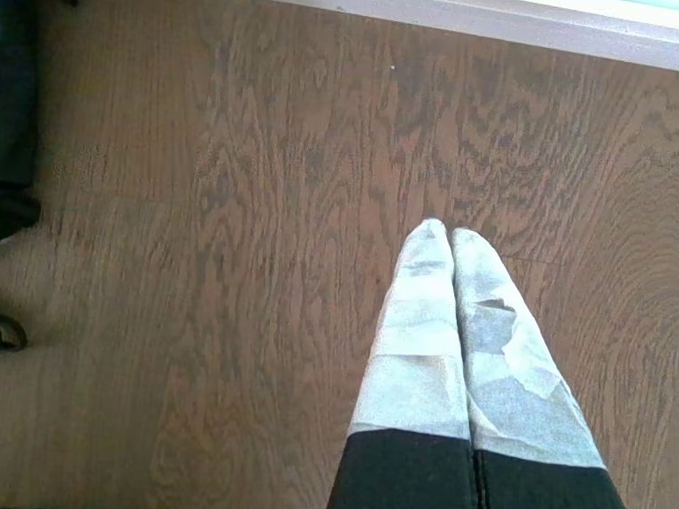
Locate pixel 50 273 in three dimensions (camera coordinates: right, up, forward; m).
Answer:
(-0.293, -0.020, 0.610)

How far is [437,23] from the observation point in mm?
583

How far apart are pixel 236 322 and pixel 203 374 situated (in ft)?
0.207

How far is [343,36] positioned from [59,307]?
0.403 meters

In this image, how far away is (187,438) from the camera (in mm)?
596

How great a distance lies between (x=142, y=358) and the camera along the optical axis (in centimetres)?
60.2

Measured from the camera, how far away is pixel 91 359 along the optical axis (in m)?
0.605

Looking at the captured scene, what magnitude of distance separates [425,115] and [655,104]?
0.245m

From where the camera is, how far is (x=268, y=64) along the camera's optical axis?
603mm

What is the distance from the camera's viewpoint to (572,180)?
579mm

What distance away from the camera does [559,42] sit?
569mm

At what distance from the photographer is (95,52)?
614 mm

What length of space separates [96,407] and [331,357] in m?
0.247

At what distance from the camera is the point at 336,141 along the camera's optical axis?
0.597 m

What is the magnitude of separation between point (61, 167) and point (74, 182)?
0.021 m

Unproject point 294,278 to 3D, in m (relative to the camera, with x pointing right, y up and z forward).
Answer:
(-0.045, -0.025, 0.596)

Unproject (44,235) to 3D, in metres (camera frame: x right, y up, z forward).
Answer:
(-0.299, 0.018, 0.612)

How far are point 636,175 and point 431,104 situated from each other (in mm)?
229
